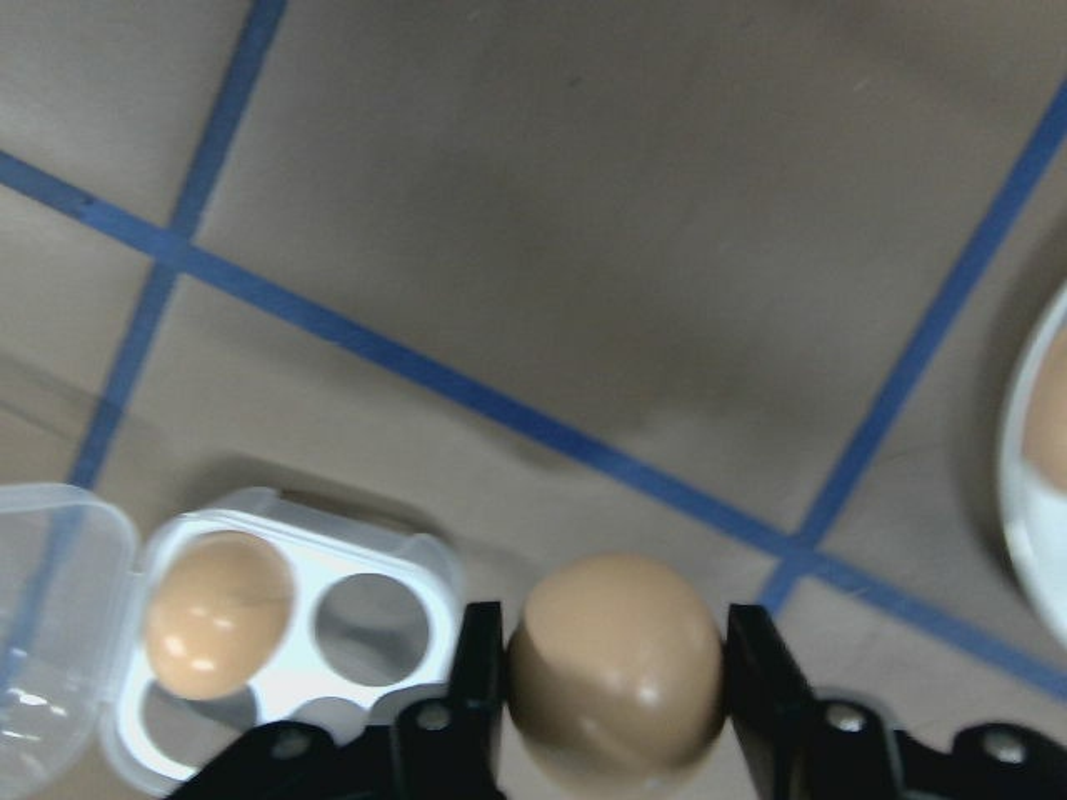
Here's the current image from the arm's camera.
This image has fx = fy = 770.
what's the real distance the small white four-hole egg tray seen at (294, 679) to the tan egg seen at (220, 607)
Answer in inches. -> I'd say 1.9 inches.
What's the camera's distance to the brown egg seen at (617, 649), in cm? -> The brown egg seen at (617, 649) sits about 12.6 centimetres away.
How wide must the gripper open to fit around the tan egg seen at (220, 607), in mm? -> Around 37 millimetres across.
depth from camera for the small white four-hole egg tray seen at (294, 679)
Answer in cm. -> About 25.2 centimetres from the camera.
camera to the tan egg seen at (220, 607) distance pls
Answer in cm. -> Roughly 21.6 centimetres from the viewpoint.
